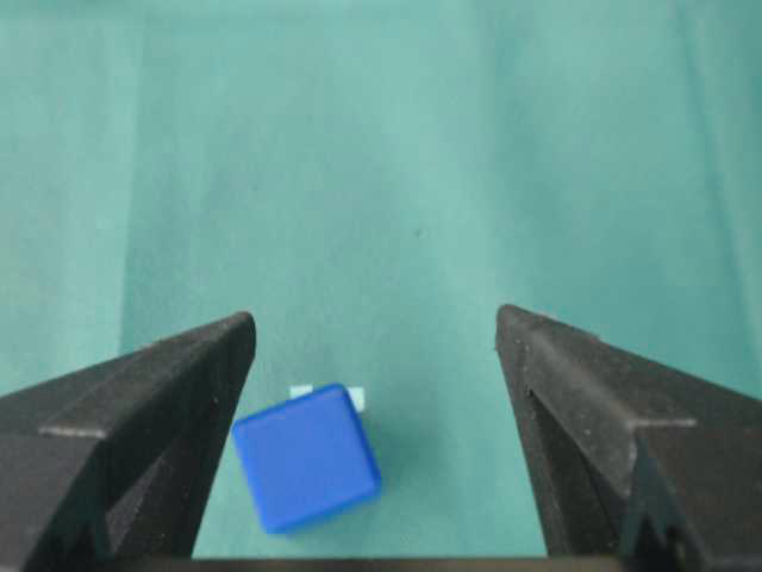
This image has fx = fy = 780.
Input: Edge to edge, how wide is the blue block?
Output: 3.9 centimetres
